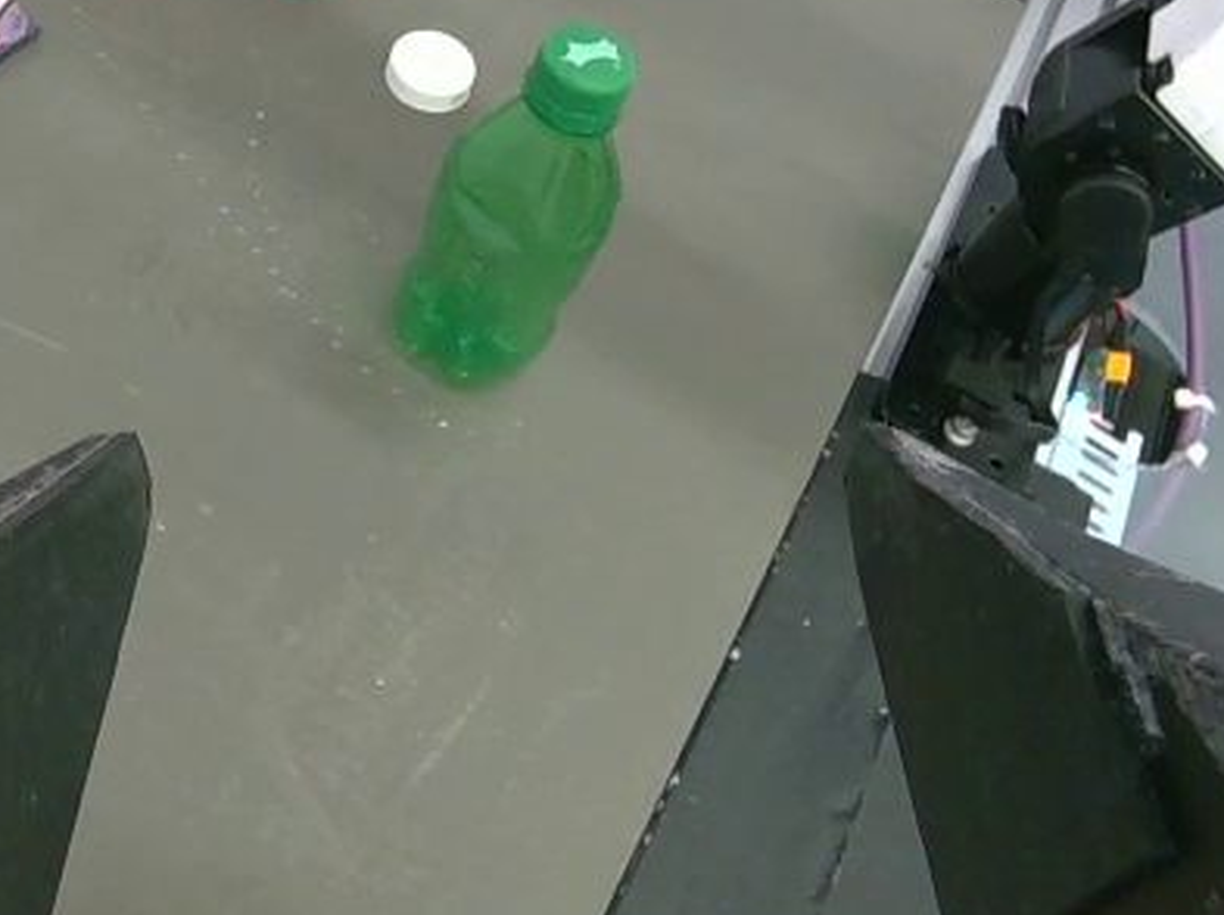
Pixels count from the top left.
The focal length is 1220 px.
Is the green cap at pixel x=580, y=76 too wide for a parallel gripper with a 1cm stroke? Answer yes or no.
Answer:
Yes
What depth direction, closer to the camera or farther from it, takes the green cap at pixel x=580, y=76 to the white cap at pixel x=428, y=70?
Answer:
Farther
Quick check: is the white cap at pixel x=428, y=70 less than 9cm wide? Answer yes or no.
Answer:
Yes
